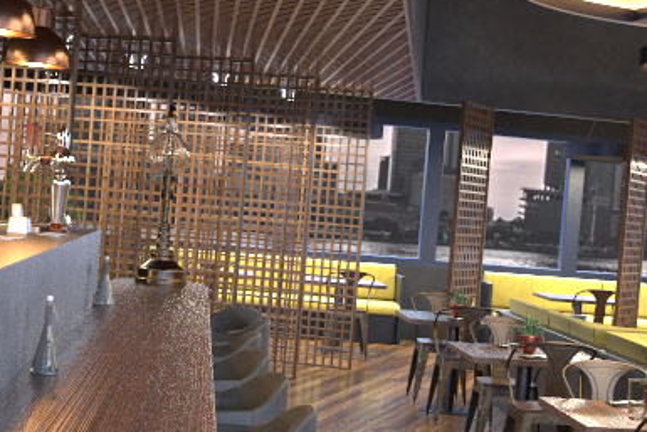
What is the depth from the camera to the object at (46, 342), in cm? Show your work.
Edge pixels: (47, 296), (52, 376)
Real size across the line of sight ≈ 21.1 cm
Apparent size = sqrt((52 - 47)^2 + (376 - 296)^2) = 80 px
Focal length ≈ 1490 px
Distance from the camera = focal length * real size / apparent size = 1490 * 21.1 / 80 = 393.0 cm
